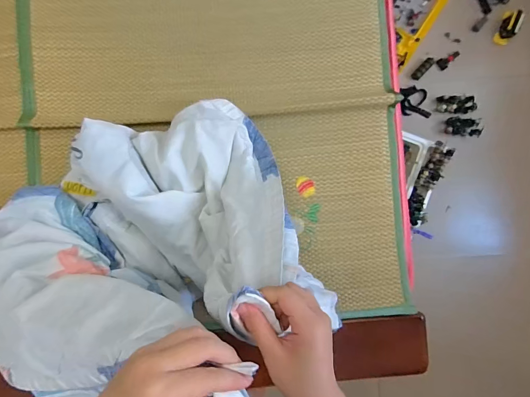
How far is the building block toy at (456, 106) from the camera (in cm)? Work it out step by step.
Opposite edges: (435, 104), (477, 104)
Actual size ≈ 13.8 cm
Size in the image = 477 - 435 = 42 px
Focal length ≈ 330 px
Depth = focal length * actual size / size in the image = 330 * 13.8 / 42 = 108.4 cm
